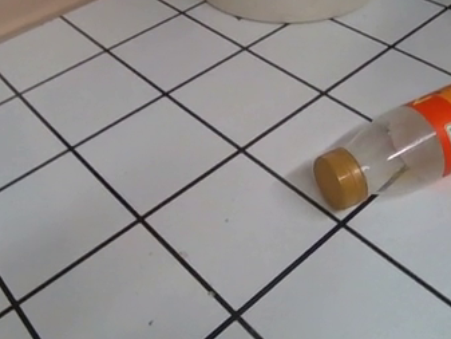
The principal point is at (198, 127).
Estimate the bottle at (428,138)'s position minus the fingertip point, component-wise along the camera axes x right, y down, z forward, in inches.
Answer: (5.9, -1.1, 10.0)
